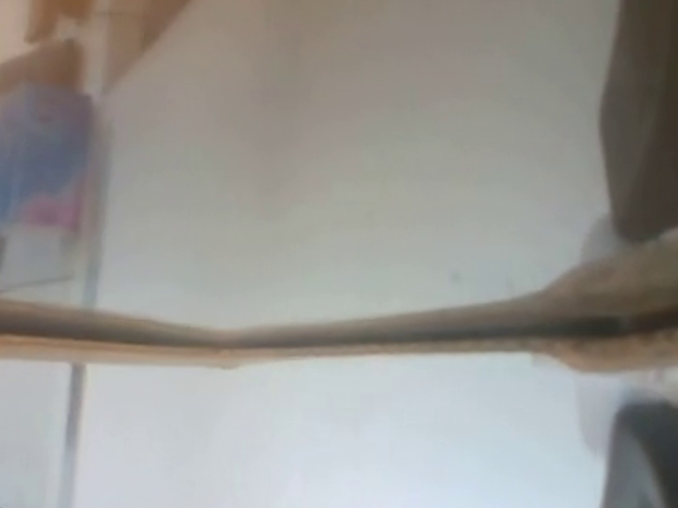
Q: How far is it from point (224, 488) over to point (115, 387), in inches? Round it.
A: 8 inches
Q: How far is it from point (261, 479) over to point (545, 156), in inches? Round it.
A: 9 inches
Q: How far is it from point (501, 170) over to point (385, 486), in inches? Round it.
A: 5 inches
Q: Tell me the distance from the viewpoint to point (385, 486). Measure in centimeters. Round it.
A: 46 centimeters
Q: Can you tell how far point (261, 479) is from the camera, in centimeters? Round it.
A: 55 centimeters
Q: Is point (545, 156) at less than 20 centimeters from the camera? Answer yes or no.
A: no
